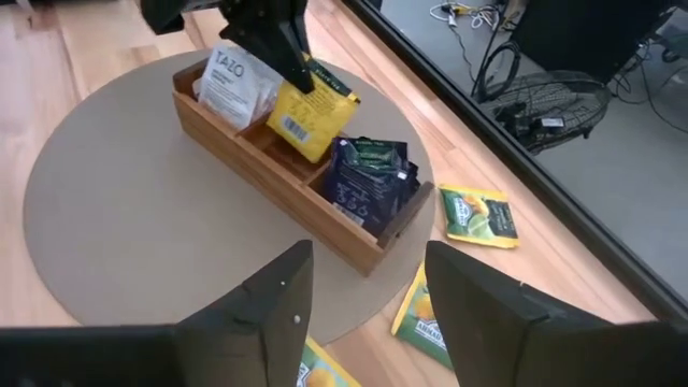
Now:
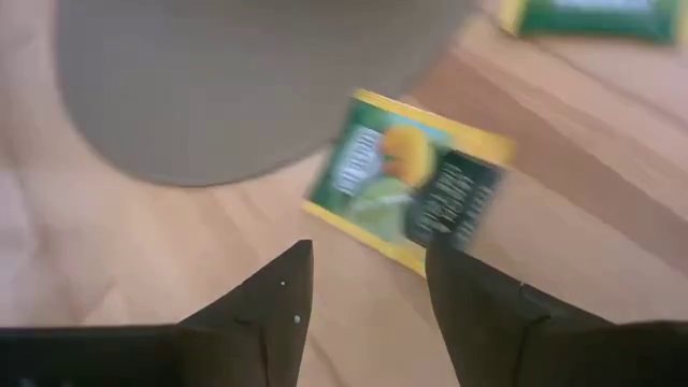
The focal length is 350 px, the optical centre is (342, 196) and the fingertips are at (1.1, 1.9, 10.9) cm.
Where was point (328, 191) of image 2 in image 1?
out of view
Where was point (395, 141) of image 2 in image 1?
[316, 379]
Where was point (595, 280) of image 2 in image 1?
out of view
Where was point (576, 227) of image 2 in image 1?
out of view
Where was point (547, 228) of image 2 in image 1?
out of view
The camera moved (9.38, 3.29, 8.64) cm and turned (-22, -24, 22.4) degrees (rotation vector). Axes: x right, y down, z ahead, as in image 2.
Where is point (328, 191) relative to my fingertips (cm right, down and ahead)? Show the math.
Same point in image 1: out of view, so can't triangulate
Depth by eye ≈ 17.1 cm
Right of the camera = (x − centre x) × depth ÷ focal length = (328 − 342) × 17.1 ÷ 350 = -0.7 cm
Down from the camera = (y − centre y) × depth ÷ focal length = (191 − 196) × 17.1 ÷ 350 = -0.2 cm
Offset = (right, down, depth) − fingertips = (-0.7, -0.2, 17.1) − (1.1, 1.9, 10.9) = (-1.8, -2.1, 6.2) cm
Would closing now pinch that exact spot? no
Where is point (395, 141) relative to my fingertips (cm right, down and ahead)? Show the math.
Same point in image 1: (316, 379)
Lens distortion: small
With the camera's turn undone = (316, 379) rotated by (22, 24, -22.4) degrees = (506, 208)
Shift in x = 506 − 395 = 111 px
Pixels from centre = 506 − 342 = 164 px
Depth = (focal length × move right − pixels from centre × move ahead) ÷ shift = (350 × 9.38 − 164 × 8.64) ÷ 111 = (3283 − 1416.96) ÷ 111 = 1866.04 ÷ 111 = 16.8 cm
Right of the camera = (x − centre x) × depth ÷ focal length = (395 − 342) × 16.8 ÷ 350 = 2.5 cm
Down from the camera = (y − centre y) × depth ÷ focal length = (141 − 196) × 16.8 ÷ 350 = -2.6 cm
Offset = (right, down, depth) − fingertips = (2.5, -2.6, 16.8) − (1.1, 1.9, 10.9) = (1.4, -4.5, 5.9) cm
Would closing now pinch that exact spot? no
